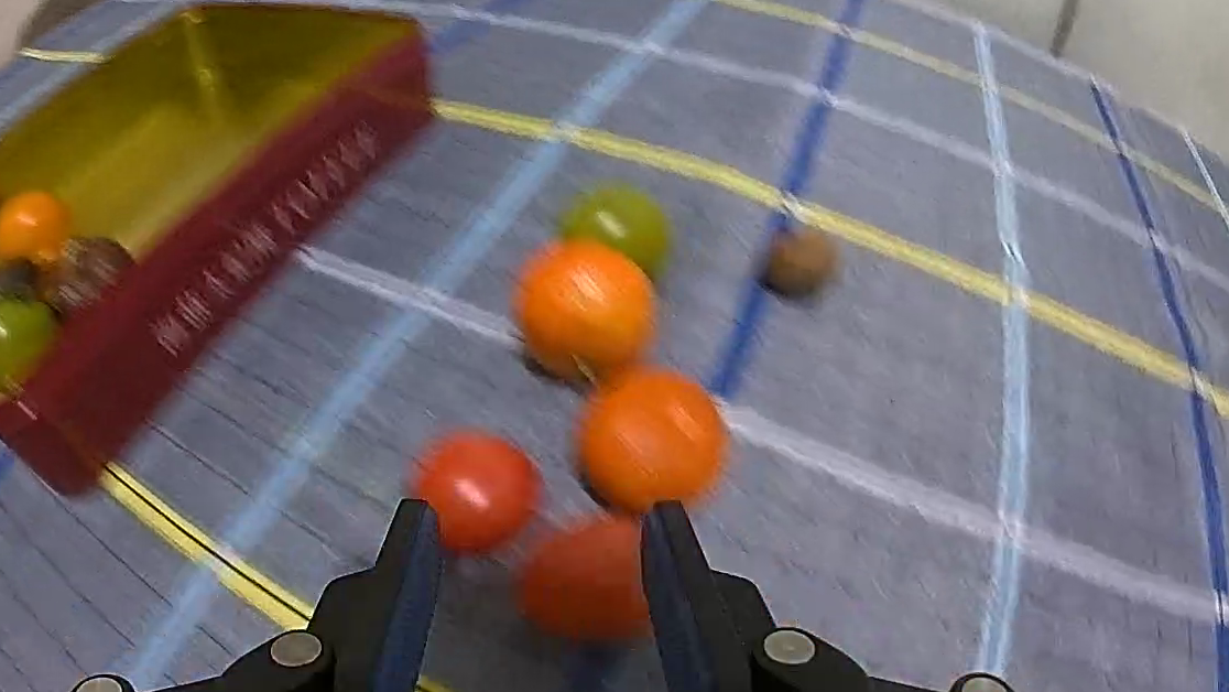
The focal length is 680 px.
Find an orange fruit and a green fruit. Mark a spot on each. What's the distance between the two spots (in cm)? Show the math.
Orange fruit: pixel (583, 300), depth ≈ 17.9 cm
Green fruit: pixel (612, 215), depth ≈ 20.4 cm
Difference across the image ≈ 3.0 cm
Depth difference = 20.4 − 17.9 = 2.5 cm
Total distance = √(difference across the image² + depth difference²) = √(3.0² + 2.5²) = 3.9 cm
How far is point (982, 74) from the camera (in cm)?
35.5
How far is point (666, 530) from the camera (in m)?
0.102
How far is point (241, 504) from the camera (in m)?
0.180
